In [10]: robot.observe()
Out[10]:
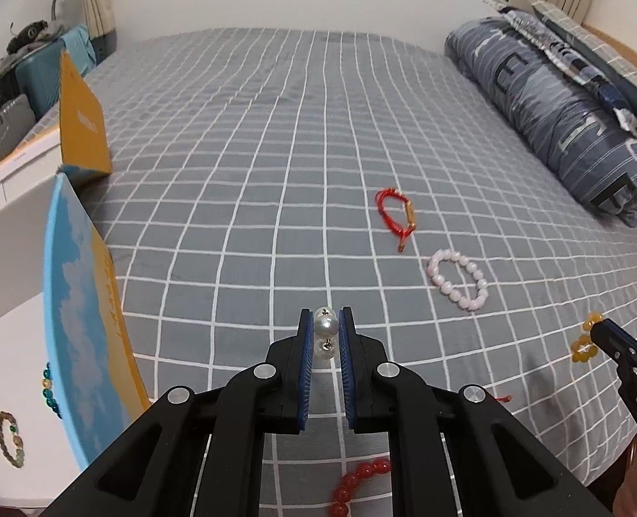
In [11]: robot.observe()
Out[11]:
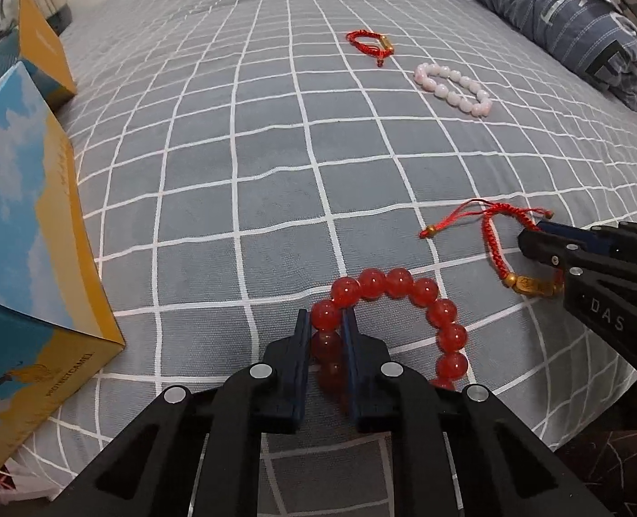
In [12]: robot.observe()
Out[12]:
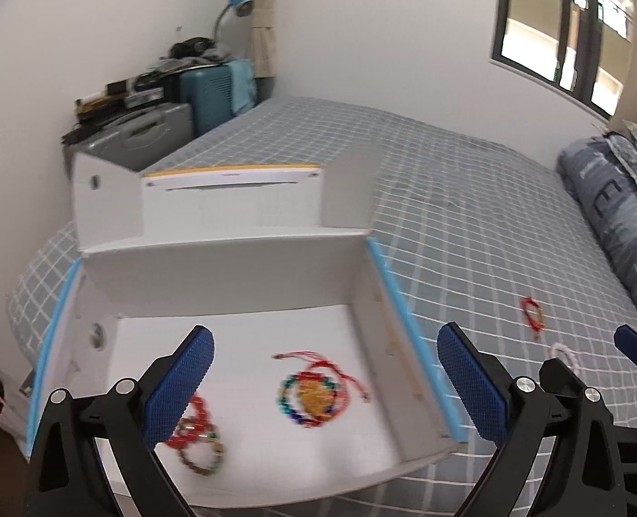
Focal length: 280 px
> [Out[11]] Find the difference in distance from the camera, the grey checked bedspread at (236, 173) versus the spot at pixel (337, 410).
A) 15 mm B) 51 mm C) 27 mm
B
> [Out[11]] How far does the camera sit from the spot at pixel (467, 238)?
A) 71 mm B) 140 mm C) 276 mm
B
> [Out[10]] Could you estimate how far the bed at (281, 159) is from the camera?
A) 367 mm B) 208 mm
A
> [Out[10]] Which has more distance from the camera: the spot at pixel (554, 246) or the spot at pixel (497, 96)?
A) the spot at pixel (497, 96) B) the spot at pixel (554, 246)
A
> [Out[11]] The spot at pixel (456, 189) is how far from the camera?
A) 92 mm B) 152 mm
B
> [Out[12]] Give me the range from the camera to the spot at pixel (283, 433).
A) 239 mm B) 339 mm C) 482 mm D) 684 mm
A
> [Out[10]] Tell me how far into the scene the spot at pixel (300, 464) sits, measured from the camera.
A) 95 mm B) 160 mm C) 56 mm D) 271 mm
B
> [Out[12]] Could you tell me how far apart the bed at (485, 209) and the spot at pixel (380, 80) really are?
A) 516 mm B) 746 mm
B
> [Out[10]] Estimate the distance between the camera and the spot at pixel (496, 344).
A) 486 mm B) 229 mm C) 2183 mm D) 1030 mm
B
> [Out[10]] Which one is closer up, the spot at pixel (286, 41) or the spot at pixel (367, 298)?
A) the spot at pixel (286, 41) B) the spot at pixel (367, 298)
B
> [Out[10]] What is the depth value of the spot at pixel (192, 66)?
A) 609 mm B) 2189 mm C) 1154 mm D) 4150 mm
A
